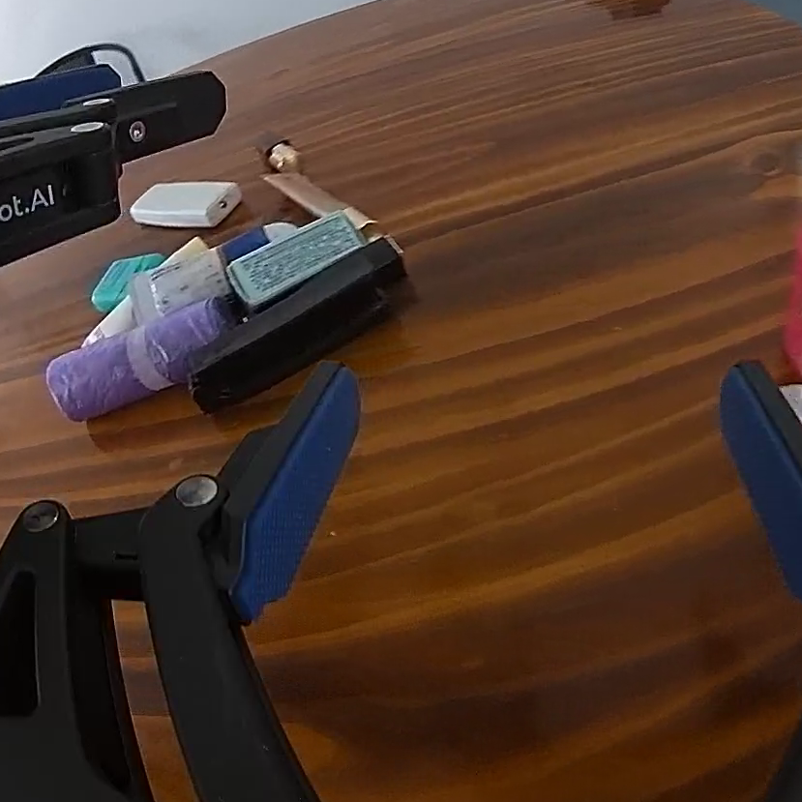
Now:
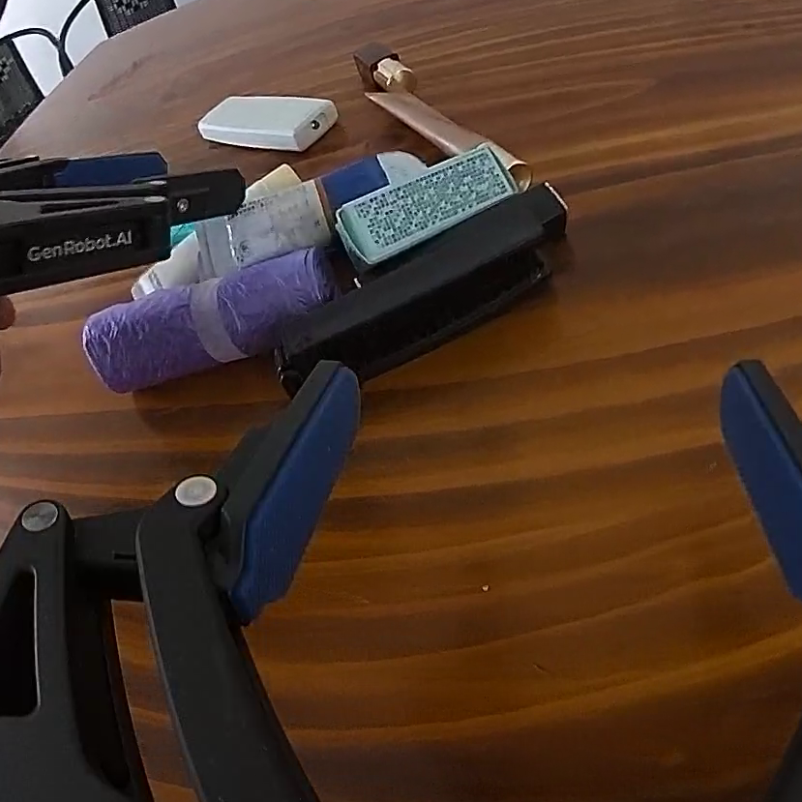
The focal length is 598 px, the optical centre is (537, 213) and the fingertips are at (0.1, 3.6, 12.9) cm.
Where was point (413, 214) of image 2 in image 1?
[284, 266]
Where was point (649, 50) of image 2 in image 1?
[496, 116]
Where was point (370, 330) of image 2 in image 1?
[247, 355]
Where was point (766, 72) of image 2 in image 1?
[594, 123]
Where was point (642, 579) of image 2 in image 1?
[453, 519]
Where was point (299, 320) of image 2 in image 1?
[203, 351]
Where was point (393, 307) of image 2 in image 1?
[263, 335]
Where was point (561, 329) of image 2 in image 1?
[399, 345]
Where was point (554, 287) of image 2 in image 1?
[397, 315]
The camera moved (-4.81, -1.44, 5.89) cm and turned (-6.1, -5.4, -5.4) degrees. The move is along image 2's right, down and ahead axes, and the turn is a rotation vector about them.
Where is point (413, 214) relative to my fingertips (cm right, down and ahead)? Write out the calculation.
Same point in image 1: (284, 266)
Lens distortion: too large to triangulate
Depth by eye ≈ 21.2 cm
Right of the camera = (x - centre x) × depth / focal length = (413 - 537) × 21.2 / 598 = -4.4 cm
Down from the camera = (y - centre y) × depth / focal length = (214 - 213) × 21.2 / 598 = 0.0 cm
From the fingertips = (right, down, depth) - fingertips = (-4.4, 0.0, 21.2) - (0.1, 3.6, 12.9) = (-4.5, -3.6, 8.3) cm
Between the fingers? no
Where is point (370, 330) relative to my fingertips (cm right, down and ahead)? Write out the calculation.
Same point in image 1: (247, 355)
Lens distortion: too large to triangulate
Depth by eye ≈ 18.3 cm
Right of the camera ≈ -5.4 cm
Down from the camera ≈ 3.7 cm
From the fingertips = (right, down, depth) - fingertips = (-5.4, 3.7, 18.3) - (0.1, 3.6, 12.9) = (-5.5, 0.1, 5.4) cm
Between the fingers? no
